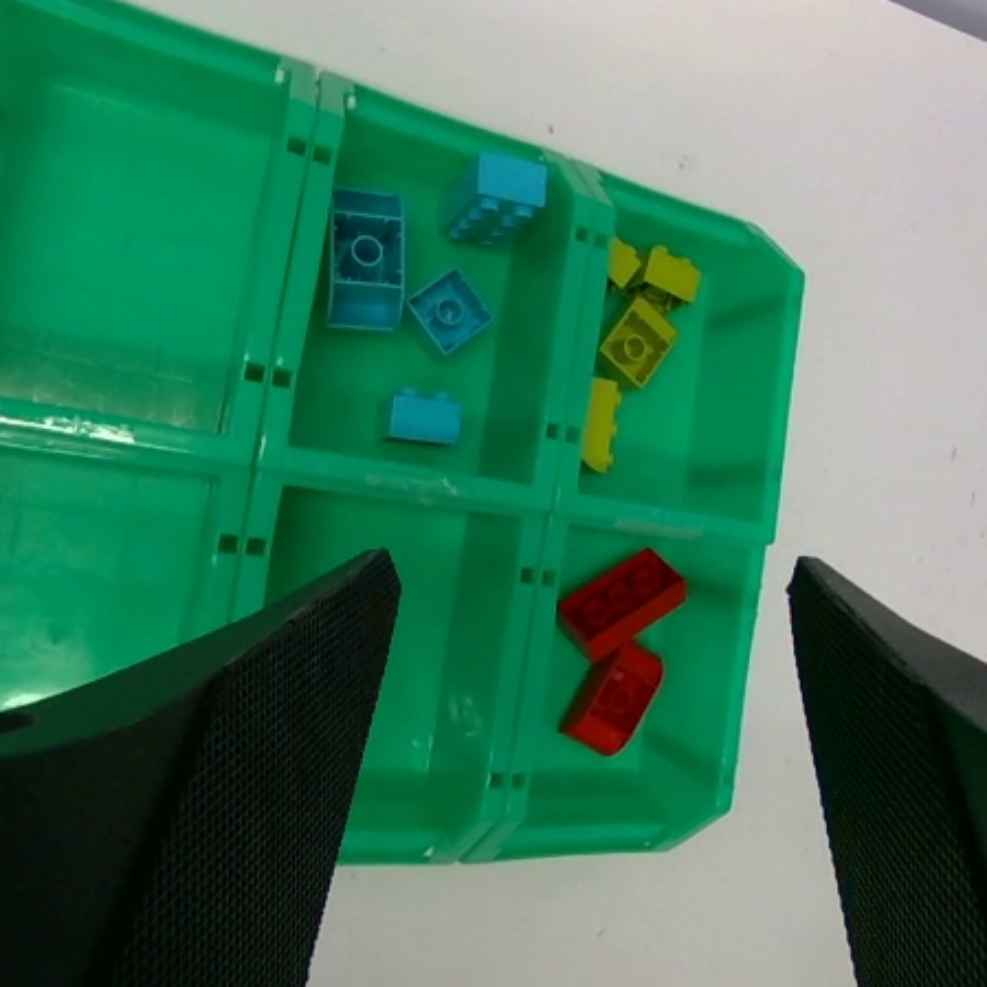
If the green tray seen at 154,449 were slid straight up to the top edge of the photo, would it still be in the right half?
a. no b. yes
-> a.
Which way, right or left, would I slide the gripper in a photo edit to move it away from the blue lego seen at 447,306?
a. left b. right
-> b.
